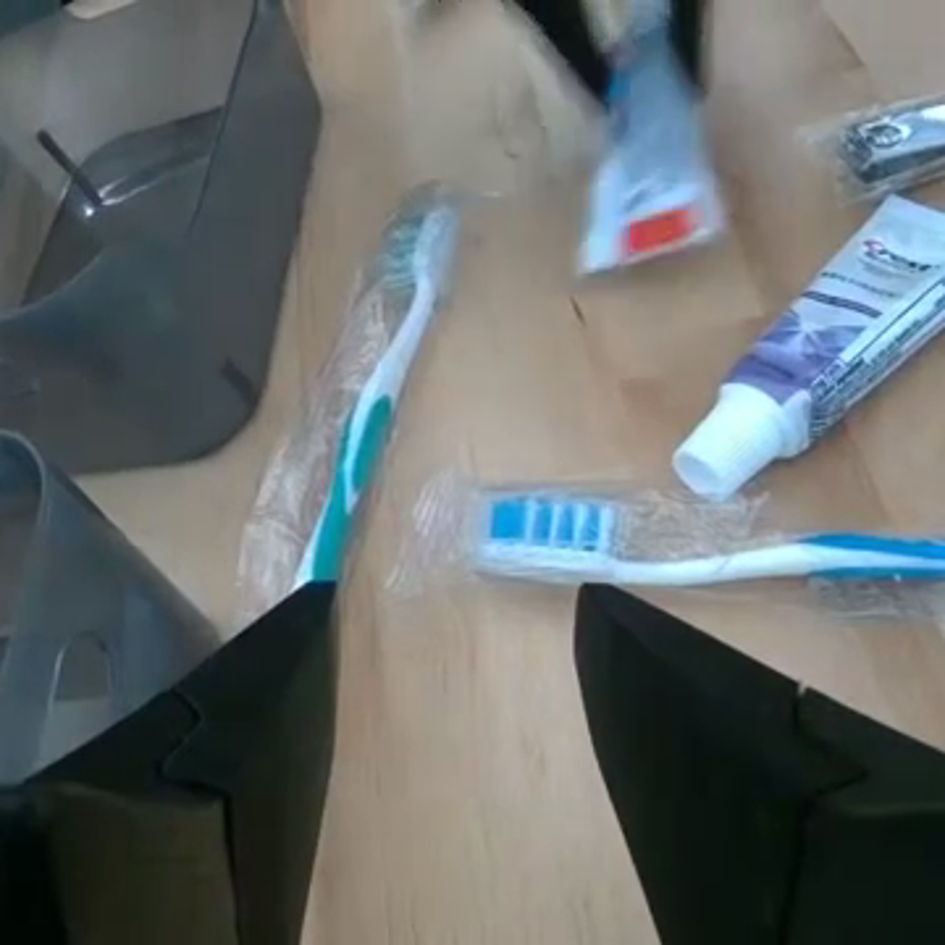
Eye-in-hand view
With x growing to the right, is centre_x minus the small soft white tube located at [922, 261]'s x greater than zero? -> No
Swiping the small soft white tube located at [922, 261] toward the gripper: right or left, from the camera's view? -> Left
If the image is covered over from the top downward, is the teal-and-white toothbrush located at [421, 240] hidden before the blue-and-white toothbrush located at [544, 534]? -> Yes
